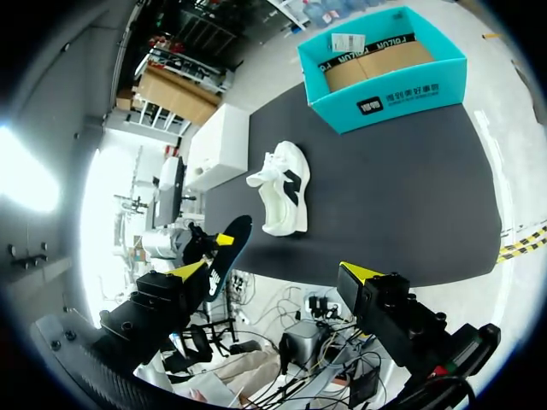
1. If I'm looking through this camera, how far away is the point at (313, 224)?
a. 993 mm
b. 245 mm
c. 493 mm
d. 2000 mm
c
2. Which one is more distant from the lens: the point at (221, 131) or the point at (207, 213)?
a. the point at (221, 131)
b. the point at (207, 213)
b
3. Is the point at (290, 230) in front of the point at (179, 74), as seen from the camera?
a. Yes
b. No
a
4. For this image, determine the depth of the point at (248, 308).
a. 436 mm
b. 870 mm
c. 219 mm
d. 1735 mm
d
5. If I'm looking through this camera, how far away is the point at (375, 67)?
a. 1024 mm
b. 621 mm
c. 377 mm
d. 228 mm
c
6. Let me check the distance from the point at (248, 308) to the point at (179, 74).
a. 10340 mm
b. 6498 mm
c. 4083 mm
d. 16455 mm
c
7. how far between the point at (313, 224) and the point at (375, 67)
a. 111 mm
b. 243 mm
c. 533 mm
c
